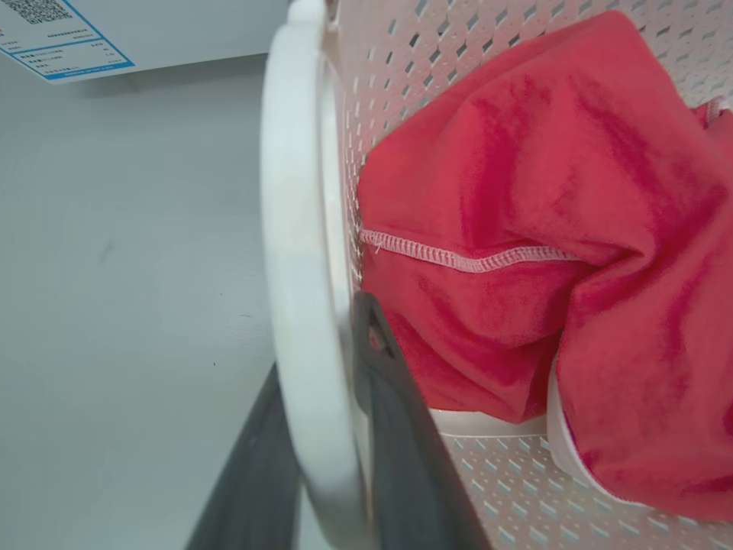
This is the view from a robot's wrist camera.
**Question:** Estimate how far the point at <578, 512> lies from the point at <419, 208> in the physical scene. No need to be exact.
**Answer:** around 0.14 metres

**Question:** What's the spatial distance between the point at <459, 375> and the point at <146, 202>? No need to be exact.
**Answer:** around 0.20 metres

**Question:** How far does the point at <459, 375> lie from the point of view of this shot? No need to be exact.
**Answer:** around 0.16 metres

